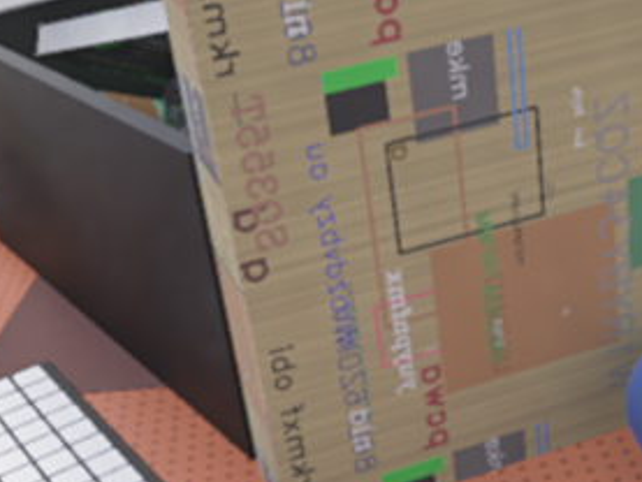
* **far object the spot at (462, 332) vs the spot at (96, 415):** the spot at (96, 415)
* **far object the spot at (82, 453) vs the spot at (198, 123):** the spot at (82, 453)
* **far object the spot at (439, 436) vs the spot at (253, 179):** the spot at (439, 436)
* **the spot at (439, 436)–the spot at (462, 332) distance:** 2.1 inches
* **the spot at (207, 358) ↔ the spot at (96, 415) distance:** 3.1 inches
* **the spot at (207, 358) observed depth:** 23.4 inches
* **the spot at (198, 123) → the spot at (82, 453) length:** 8.2 inches
